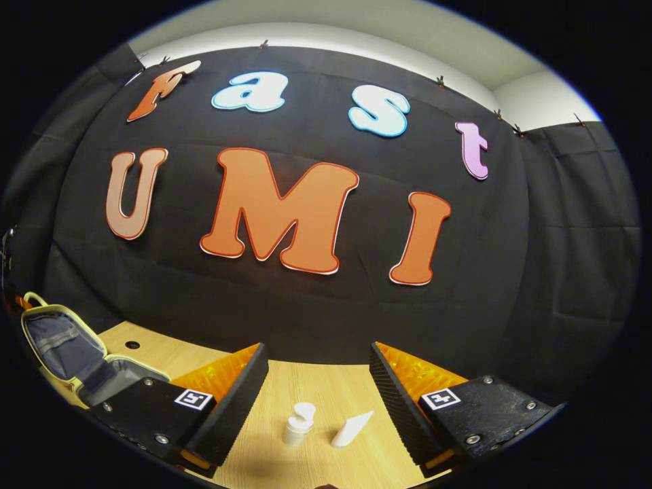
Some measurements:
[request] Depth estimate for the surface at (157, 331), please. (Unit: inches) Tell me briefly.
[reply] About 20.4 in.
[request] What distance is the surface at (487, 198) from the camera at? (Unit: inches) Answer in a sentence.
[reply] It's 26.6 in away.
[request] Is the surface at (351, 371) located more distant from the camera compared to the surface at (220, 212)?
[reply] yes
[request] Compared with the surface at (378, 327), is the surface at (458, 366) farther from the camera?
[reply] yes
